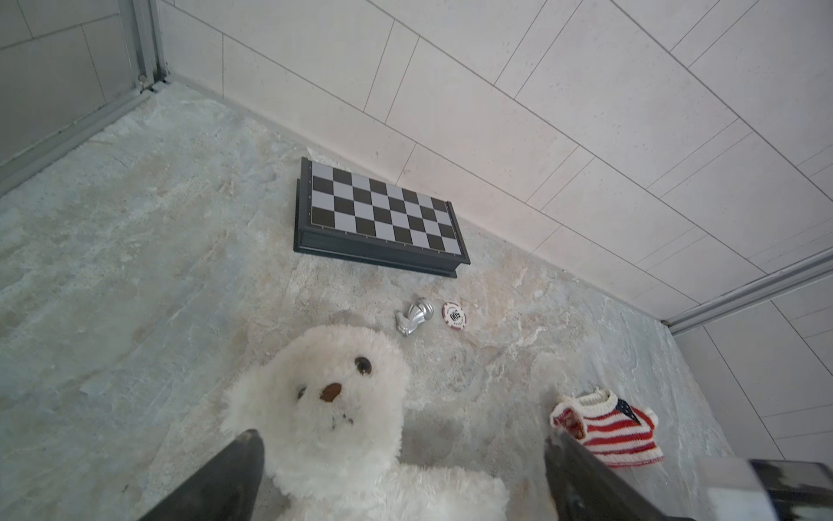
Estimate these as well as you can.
[INFO] lateral gap from the fingertips to the poker chip near 454,314: 79 mm right
[INFO] lateral gap from the fingertips to the folded chessboard near 378,212: 28 mm left
[INFO] axial distance tip to the folded chessboard near 378,212: 340 mm
[INFO] jaw tips to the poker chip near 454,314 forward along the approach axis: 288 mm
